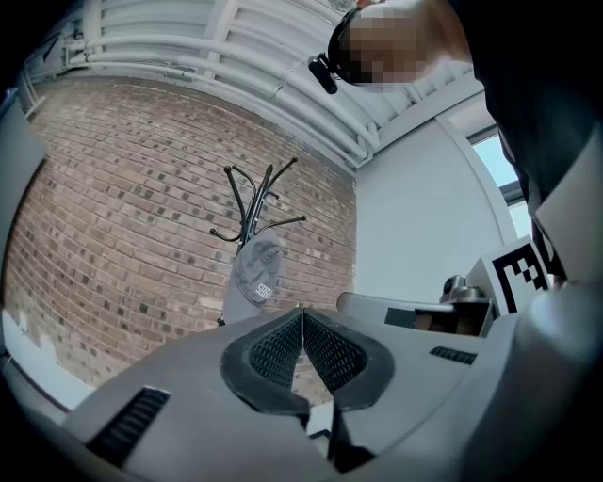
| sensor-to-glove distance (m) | Not found. |
